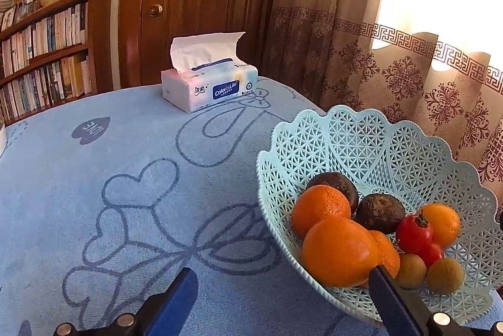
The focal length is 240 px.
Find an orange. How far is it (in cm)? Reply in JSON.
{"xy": [319, 203], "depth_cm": 14.7}
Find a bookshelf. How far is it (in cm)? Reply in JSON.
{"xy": [98, 68], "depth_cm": 74.8}
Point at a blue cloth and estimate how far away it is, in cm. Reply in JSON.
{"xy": [107, 192], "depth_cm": 17.5}
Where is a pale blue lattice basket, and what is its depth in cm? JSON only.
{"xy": [400, 162], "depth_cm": 23.8}
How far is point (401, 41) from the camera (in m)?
0.529
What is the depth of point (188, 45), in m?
0.268
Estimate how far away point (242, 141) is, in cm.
25.6
